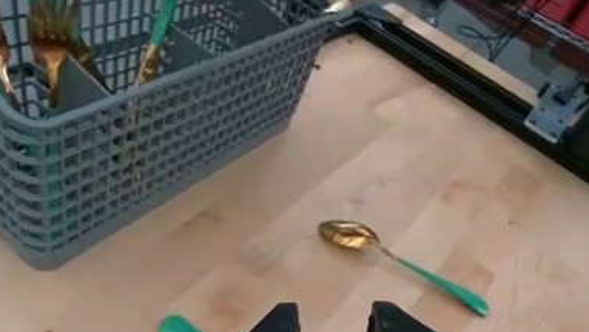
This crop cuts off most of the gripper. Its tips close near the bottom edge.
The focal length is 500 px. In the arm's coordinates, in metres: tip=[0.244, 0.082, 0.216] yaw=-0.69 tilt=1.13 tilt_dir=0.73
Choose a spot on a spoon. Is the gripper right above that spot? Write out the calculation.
Spoon: at (389, 257)
Going straight down, the gripper lands: below the image
Error right in the image: about 0.147 m
Error up in the image: about 0.240 m
Image right, in the arm's axes = (cos(yaw), sin(yaw)) = (cos(-0.69), sin(-0.69)) = (0.771, -0.637)
Image up, in the arm's axes = (-sin(yaw), cos(yaw)) = (0.637, 0.771)
Move = error right * image right + error up * image up = 0.147 * (0.771, -0.637) + 0.240 * (0.637, 0.771) = (0.266, 0.091) m
Goal = tip + move = (0.244, 0.082) + (0.266, 0.091) = (0.510, 0.173) m
Distance to move = sqrt(0.266^2 + 0.091^2) = 0.281 m
Lined up (within 0.02 m)? 0.281 >= 0.02, so no
